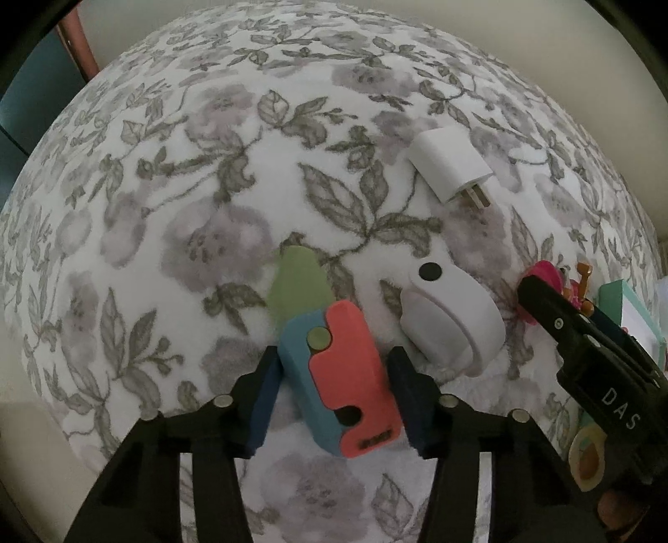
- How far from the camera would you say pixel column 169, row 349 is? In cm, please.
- 11.9 centimetres
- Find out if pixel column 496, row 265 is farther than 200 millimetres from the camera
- No
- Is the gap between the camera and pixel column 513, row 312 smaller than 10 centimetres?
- No
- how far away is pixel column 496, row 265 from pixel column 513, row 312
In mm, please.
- 33 millimetres
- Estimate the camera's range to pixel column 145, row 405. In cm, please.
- 11.1 centimetres
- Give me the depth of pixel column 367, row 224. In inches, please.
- 5.6 inches
